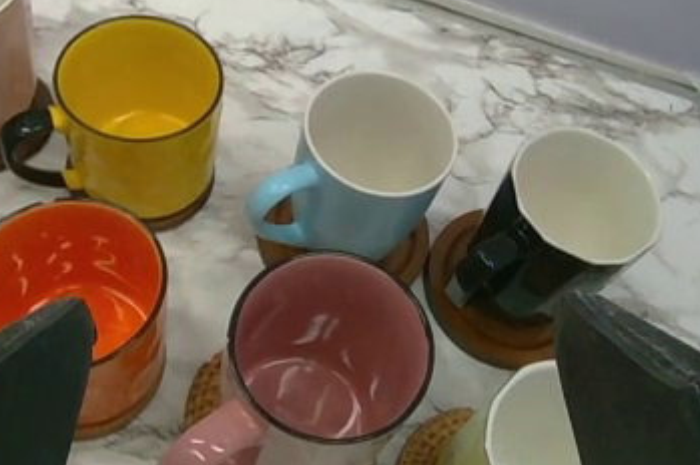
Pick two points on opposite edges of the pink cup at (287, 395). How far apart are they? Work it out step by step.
Physical size ≈ 7.1 cm
Opposite edges: (223, 364), (383, 443)
Apparent size = √((383 − 223)² + (443 − 364)²) = 178 px
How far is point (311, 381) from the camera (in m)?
0.43
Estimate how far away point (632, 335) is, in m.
0.12
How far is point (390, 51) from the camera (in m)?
0.60
